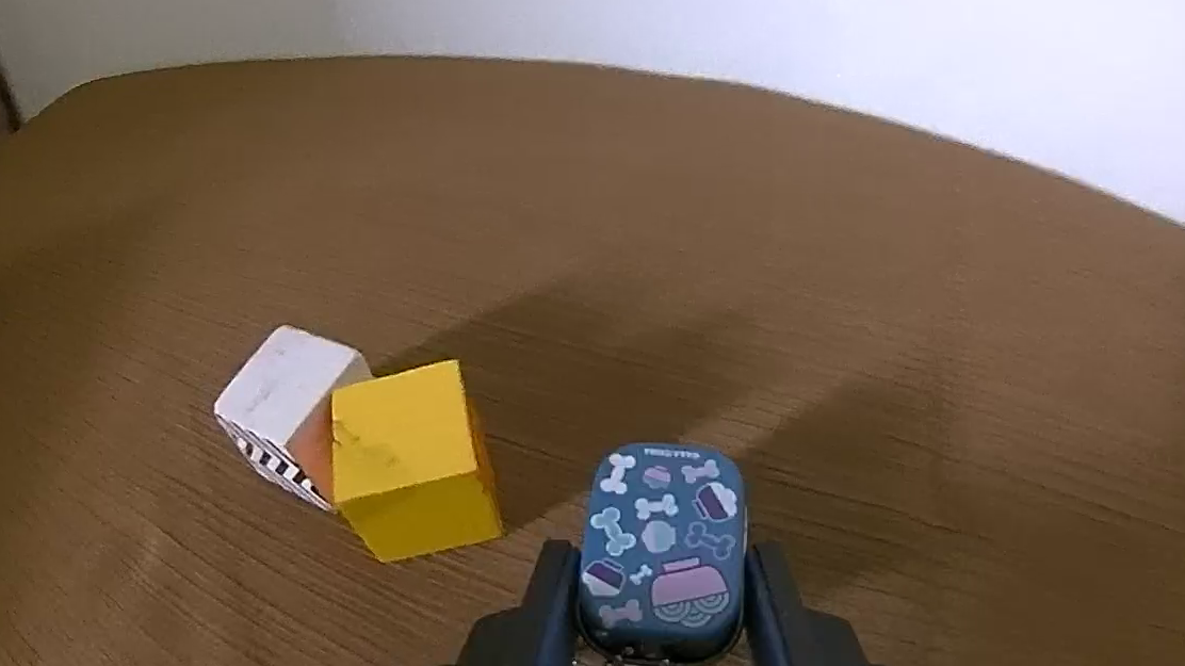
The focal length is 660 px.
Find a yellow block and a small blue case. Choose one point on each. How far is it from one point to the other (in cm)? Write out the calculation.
Yellow block: at (412, 476), depth ≈ 12.4 cm
Small blue case: at (667, 510), depth ≈ 10.8 cm
Gap across the image ≈ 5.1 cm
Depth gap = 12.4 - 10.8 = 1.6 cm
Distance = √(gap across the image² + depth gap²) = √(5.1² + 1.6²) = 5.3 cm
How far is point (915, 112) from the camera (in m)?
0.27
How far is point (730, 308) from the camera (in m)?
0.20
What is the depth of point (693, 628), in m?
0.10
